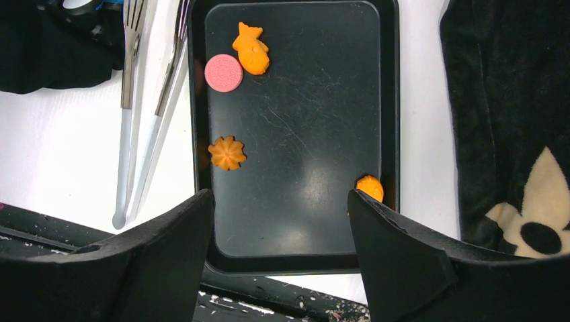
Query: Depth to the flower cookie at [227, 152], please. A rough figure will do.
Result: Around 14 inches.
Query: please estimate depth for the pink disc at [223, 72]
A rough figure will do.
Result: The depth is 14 inches.
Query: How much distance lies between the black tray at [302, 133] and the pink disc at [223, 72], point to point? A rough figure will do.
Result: It's about 5 inches.
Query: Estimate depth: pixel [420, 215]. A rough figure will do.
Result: Roughly 14 inches from the viewpoint.
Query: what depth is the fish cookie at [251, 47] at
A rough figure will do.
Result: 13 inches from the camera.
